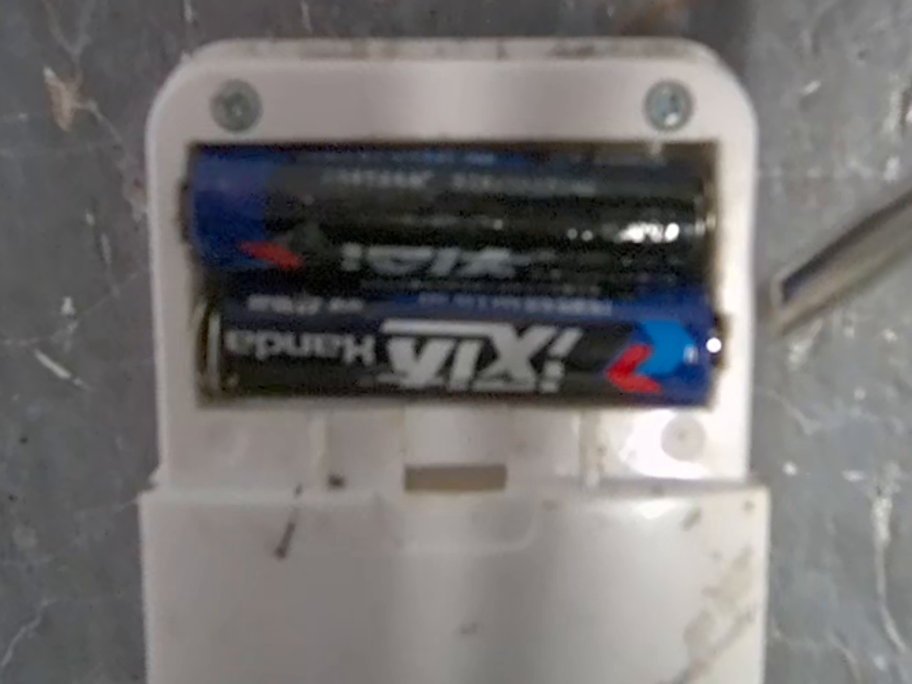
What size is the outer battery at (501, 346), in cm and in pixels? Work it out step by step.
Physical size ≈ 4.5 cm
Edges: (201, 341), (719, 351)
Size in the image = √((719 - 201)² + (351 - 341)²) = 518 px
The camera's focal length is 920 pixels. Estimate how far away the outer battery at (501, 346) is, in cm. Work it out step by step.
Depth = focal length × physical size / size in the image = 920 × 4.5 / 518 = 8.0 cm
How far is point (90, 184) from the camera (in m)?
0.111
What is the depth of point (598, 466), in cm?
8.0
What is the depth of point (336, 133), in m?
0.078
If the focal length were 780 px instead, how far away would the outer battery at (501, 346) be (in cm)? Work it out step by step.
Depth = focal length × physical size / size in the image = 780 × 4.5 / 518 = 6.8 cm
